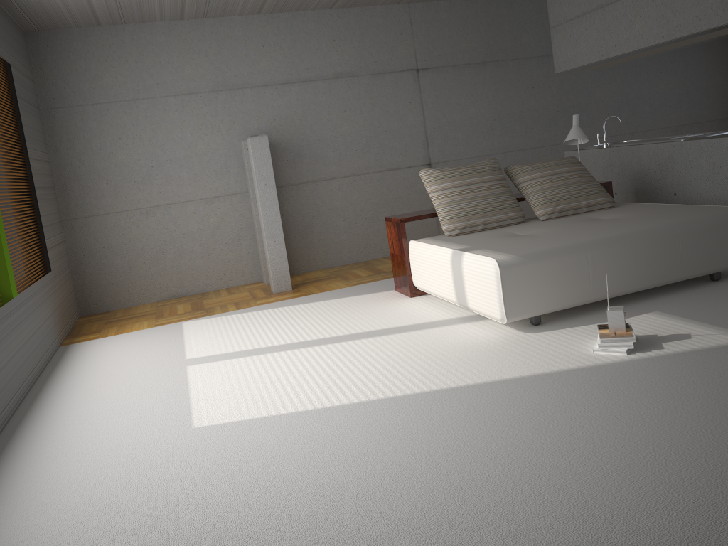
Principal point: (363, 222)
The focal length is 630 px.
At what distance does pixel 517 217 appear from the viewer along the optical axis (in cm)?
552

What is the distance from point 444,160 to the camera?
27.0 feet

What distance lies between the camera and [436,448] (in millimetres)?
2738

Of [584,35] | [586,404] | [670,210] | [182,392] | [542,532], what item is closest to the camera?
[542,532]

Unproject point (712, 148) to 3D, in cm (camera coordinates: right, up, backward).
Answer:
(313, 67, -564)

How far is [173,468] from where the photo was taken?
2.91m

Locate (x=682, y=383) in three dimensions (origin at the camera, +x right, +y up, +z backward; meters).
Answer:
(1.53, -0.77, -3.03)

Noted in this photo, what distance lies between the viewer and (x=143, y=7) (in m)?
6.47

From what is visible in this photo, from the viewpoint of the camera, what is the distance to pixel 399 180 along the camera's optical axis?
26.5ft

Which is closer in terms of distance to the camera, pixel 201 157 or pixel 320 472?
pixel 320 472

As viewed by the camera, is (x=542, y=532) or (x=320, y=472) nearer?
(x=542, y=532)

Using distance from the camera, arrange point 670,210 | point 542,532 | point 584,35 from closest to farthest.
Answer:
point 542,532, point 670,210, point 584,35

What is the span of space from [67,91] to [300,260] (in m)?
3.22

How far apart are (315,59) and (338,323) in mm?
3815

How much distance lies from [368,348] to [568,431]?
1.82m

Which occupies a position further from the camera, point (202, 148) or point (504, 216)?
point (202, 148)

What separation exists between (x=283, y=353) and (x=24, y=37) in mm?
4717

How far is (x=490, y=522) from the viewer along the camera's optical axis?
2147 mm

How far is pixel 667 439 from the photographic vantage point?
2530mm

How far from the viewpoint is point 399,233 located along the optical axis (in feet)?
18.4

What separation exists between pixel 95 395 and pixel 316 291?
8.89 ft

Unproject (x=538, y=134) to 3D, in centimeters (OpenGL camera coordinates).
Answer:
(240, 121, -864)

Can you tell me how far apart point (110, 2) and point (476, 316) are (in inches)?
181
